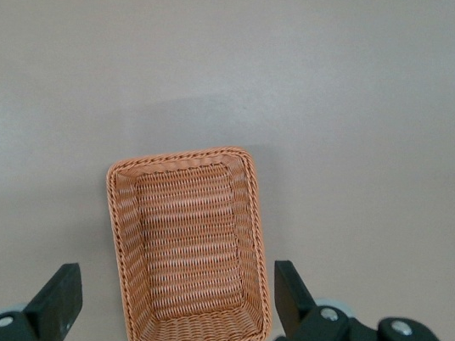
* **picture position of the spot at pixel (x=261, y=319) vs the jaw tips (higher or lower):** Lower.
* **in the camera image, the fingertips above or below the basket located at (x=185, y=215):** Below.
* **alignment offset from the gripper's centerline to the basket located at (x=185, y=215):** Left 0.4 inches, down 4.4 inches.
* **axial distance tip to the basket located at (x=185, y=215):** 16.7 inches.
